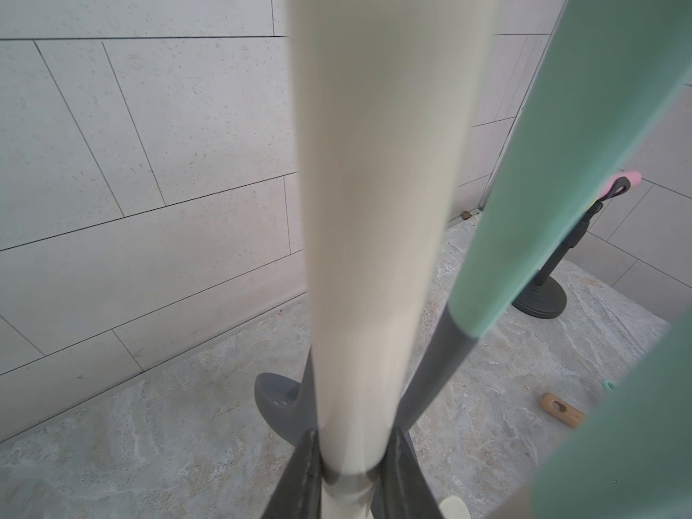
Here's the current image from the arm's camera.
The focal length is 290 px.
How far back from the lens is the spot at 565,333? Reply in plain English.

The distance between the lens and the spot at 565,333 is 457 mm.

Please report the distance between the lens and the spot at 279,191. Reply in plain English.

Seen from the camera, the spot at 279,191 lies at a depth of 376 mm.

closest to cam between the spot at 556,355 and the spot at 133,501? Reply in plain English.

Between the spot at 556,355 and the spot at 133,501, the one more in the foreground is the spot at 133,501.

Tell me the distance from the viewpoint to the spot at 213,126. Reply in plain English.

The distance from the camera to the spot at 213,126 is 296 mm.

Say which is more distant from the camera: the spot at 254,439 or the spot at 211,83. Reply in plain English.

For the spot at 254,439 versus the spot at 211,83, the deeper object is the spot at 254,439.

